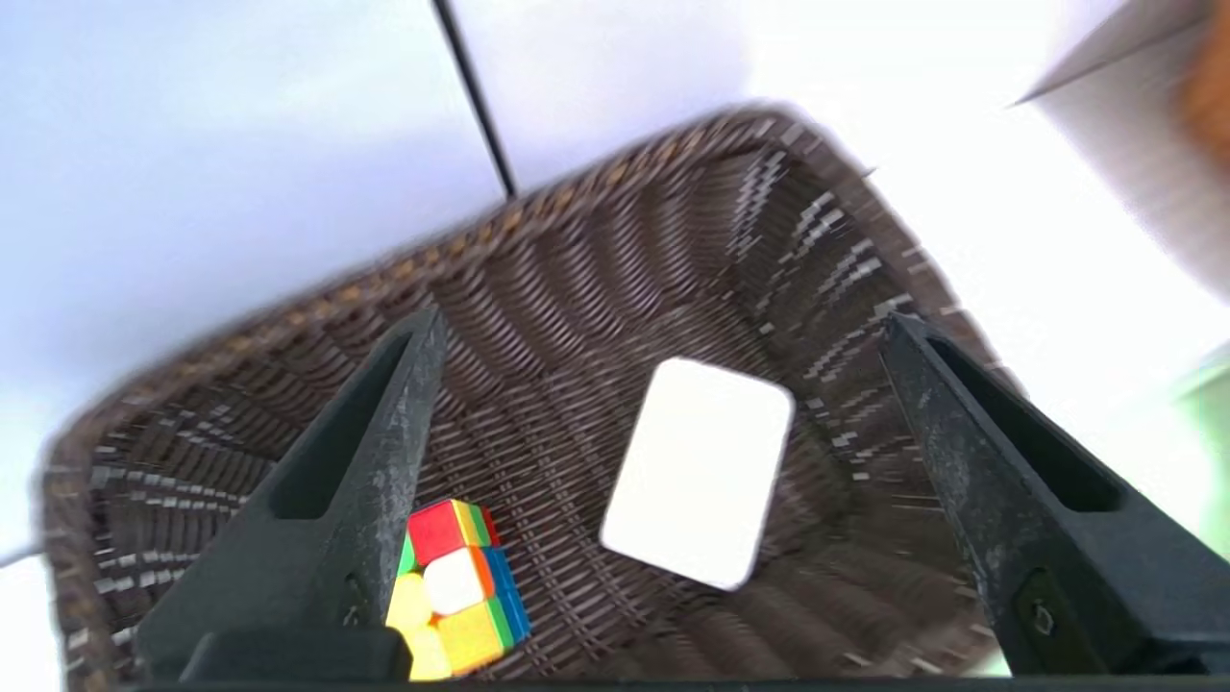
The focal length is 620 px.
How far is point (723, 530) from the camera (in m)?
0.244
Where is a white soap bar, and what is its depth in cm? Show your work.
Pixel: (694, 486)
Edge pixels: (670, 570), (731, 371)
Size in the image = √((731 − 670)² + (570 − 371)²) = 208 px
True size ≈ 8.3 cm
Distance from the camera = focal length × true size ÷ size in the image = 620 × 8.3 ÷ 208 = 24.7 cm
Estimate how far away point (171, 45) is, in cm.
12.9
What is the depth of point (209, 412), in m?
0.225
